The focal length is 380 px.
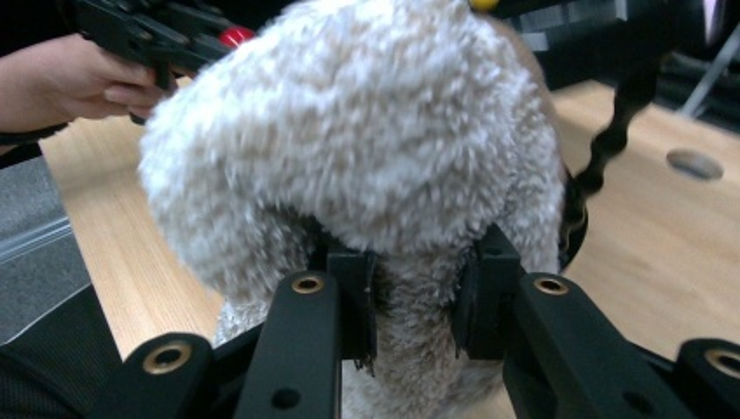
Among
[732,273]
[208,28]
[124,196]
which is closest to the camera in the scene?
[208,28]

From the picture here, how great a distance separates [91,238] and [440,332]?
360mm

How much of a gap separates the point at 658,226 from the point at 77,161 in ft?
1.919

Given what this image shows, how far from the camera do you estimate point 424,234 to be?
0.273 ft

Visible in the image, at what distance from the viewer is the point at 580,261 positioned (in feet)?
1.017

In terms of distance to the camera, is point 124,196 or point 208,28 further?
point 124,196

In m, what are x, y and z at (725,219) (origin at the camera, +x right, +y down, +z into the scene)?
(0.320, 0.008, 0.337)

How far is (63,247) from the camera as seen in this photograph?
1132mm

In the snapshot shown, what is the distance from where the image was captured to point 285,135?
76 millimetres

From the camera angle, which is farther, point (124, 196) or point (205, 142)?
point (124, 196)

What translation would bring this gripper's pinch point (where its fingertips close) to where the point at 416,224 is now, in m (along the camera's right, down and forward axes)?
(0.001, -0.005, -0.031)

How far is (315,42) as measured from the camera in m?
0.075

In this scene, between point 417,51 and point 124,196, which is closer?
point 417,51

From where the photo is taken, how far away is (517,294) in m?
0.073

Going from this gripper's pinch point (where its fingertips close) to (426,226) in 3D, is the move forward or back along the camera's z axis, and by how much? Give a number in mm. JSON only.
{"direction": "back", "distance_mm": 30}

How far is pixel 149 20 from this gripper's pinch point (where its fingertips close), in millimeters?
249

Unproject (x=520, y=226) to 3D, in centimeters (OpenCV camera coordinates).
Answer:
(3.8, 0.4, 9.5)

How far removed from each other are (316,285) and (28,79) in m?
0.346

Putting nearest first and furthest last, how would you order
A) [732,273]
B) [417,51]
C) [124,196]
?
1. [417,51]
2. [732,273]
3. [124,196]

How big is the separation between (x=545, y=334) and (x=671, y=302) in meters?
0.301

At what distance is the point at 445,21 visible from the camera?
2.88 inches

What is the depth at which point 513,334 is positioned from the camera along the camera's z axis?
76 millimetres

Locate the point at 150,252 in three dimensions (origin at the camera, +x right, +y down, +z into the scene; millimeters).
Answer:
(-188, 36, 325)

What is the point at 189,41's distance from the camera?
0.252 meters

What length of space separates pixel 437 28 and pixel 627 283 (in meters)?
0.306

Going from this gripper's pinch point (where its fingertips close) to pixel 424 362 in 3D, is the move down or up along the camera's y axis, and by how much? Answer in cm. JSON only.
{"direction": "down", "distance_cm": 3.1}
